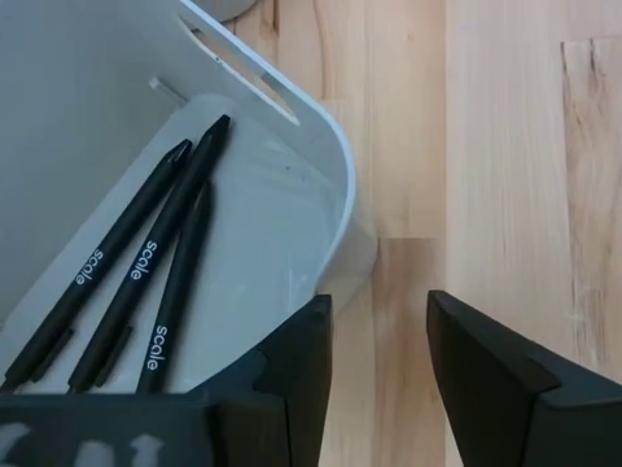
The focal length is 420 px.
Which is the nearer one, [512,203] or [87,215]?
[512,203]

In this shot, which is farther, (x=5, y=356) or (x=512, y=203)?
(x=5, y=356)

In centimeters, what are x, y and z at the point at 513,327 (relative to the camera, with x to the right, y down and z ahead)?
(7.1, 3.3, 14.2)

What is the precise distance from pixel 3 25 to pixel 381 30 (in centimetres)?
13.4

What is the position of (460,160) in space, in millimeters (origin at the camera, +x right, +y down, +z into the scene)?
(58, -28, 158)

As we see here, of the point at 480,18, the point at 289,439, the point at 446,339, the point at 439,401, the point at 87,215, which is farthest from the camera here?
the point at 87,215

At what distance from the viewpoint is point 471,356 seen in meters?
0.076

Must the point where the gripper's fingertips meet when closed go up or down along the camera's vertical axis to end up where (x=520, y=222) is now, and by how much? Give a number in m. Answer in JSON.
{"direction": "up", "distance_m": 0.024}

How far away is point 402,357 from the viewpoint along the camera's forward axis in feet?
0.498

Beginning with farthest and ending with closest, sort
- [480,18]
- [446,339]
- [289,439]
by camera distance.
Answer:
[480,18]
[446,339]
[289,439]

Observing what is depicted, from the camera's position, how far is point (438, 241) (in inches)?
6.10

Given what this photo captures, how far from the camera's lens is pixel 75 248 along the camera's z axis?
20.3 cm

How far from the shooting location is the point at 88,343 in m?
0.186

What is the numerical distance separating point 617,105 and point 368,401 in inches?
5.53

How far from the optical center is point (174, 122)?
7.76 inches

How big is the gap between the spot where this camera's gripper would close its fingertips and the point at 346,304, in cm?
5.4

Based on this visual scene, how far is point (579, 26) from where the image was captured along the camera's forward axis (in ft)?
0.501

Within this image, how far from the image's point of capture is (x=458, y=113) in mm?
161

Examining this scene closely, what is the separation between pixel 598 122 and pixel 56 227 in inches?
8.93

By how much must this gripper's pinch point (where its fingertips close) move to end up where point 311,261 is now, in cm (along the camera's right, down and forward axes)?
(-1.7, -0.9, 5.8)

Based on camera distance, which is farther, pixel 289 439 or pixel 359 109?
pixel 359 109

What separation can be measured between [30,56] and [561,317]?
0.200 meters

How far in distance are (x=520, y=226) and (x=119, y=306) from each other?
6.47 inches

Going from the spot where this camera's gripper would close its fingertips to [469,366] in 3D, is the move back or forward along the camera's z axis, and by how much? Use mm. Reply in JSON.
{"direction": "back", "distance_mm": 33}

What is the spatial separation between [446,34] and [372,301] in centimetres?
11.2

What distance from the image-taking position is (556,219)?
14.4cm

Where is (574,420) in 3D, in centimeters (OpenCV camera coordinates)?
(3.1, 2.2, 4.7)
